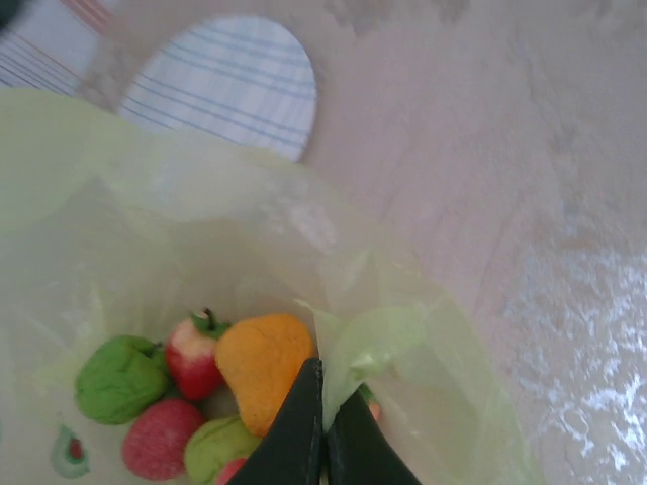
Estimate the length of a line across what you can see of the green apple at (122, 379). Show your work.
Real span: about 6.4 cm
Opposite edges: (98, 348), (145, 408)
Apparent span = sqrt((145 - 98)^2 + (408 - 348)^2) = 76 px
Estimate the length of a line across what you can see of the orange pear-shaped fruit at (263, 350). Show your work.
Real span: about 6.8 cm
Opposite edges: (235, 398), (286, 314)
Apparent span = sqrt((286 - 235)^2 + (398 - 314)^2) = 98 px
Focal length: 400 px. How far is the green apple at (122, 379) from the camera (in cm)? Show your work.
Distance = focal length * real span / apparent span = 400 * 6.4 / 76 = 33.7 cm
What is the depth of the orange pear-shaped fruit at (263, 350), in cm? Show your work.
Distance = focal length * real span / apparent span = 400 * 6.8 / 98 = 27.8 cm
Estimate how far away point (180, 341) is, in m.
0.316
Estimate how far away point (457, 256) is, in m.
0.307
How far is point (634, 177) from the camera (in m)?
0.279
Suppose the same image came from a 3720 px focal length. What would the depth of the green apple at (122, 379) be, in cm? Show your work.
Distance = focal length * real span / apparent span = 3720 * 6.4 / 76 = 313.3 cm
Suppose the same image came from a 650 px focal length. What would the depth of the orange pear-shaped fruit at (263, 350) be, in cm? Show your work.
Distance = focal length * real span / apparent span = 650 * 6.8 / 98 = 45.1 cm
